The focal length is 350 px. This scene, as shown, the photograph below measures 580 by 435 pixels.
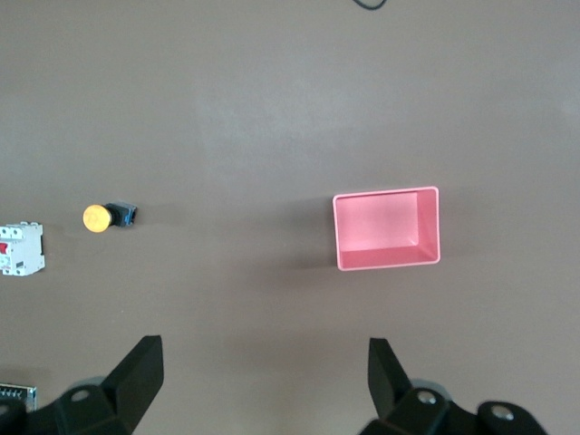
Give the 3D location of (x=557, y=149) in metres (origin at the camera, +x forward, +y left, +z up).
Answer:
(0.528, -0.403, 0.105)

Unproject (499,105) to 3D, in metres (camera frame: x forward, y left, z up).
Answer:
(0.521, -0.311, 0.170)

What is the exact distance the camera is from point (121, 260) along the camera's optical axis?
1.906 ft

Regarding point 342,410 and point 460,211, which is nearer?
point 460,211

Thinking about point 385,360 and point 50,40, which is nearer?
point 385,360

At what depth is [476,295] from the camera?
1.869 ft

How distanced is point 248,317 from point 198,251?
0.458ft

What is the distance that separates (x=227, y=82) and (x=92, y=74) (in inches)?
8.26

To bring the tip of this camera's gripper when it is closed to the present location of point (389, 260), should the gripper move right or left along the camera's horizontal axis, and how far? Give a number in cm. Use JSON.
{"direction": "right", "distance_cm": 15.3}

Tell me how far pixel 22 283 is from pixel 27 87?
1.060 feet

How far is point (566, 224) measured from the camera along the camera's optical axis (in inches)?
21.48

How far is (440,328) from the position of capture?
58.1cm

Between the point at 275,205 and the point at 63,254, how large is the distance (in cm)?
36.5

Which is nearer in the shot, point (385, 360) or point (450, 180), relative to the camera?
point (385, 360)

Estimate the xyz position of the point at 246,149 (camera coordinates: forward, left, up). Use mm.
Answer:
(545, 70, 107)

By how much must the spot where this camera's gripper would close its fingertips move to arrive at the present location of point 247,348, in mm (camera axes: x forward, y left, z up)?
(435, 65, -162)

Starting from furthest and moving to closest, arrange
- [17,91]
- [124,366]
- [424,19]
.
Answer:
[17,91]
[424,19]
[124,366]

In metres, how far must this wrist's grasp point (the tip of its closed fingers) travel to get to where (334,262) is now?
0.413

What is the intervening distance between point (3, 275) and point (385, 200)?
2.144 feet

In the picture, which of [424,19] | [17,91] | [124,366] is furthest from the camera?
[17,91]

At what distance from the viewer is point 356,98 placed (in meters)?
0.527

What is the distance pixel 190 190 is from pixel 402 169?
334 mm

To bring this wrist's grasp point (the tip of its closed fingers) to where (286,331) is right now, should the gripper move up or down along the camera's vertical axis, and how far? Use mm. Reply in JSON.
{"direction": "down", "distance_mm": 130}

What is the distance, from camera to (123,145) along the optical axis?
0.550 meters

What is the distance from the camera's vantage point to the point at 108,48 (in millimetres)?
527

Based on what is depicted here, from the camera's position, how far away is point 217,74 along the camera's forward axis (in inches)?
20.79

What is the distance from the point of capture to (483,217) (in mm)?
549
